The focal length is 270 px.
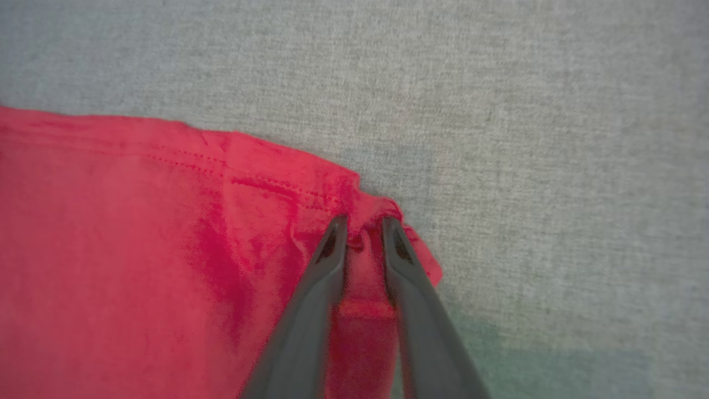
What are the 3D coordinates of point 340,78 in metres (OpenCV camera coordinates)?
(-0.004, -0.041, 0.093)

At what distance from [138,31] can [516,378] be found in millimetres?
170

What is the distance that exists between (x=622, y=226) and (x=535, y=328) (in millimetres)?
39

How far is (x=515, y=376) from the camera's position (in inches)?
3.12

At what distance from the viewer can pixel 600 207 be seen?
0.250 ft

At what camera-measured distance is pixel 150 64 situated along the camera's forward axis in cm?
9.3

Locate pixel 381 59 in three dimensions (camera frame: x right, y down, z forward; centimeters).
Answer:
(1.0, -4.8, 9.2)

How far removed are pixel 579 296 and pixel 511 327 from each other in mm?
22

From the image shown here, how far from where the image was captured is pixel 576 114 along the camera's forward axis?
0.252 feet

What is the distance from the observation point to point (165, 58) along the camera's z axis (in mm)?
93

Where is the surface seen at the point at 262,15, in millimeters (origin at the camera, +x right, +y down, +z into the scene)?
(-31, -62, 90)

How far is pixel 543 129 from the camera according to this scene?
0.078 m

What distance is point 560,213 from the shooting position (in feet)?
0.255

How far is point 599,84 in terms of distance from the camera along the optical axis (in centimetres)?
7.6

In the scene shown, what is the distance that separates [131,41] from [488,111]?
12.5 centimetres

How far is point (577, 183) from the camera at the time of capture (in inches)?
3.03

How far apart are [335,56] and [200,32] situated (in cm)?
4.7

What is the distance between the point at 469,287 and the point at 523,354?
25mm
